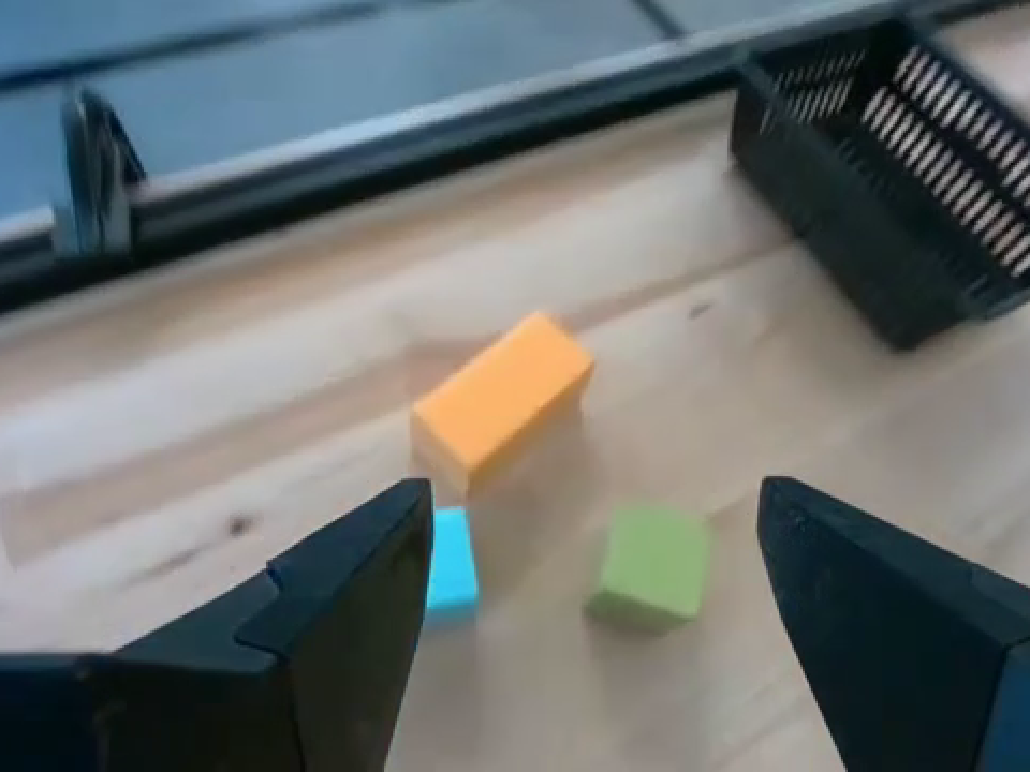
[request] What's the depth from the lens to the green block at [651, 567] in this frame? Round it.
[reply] The depth is 21 centimeters.
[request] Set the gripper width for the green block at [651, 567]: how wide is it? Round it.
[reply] Maybe 3 centimeters.
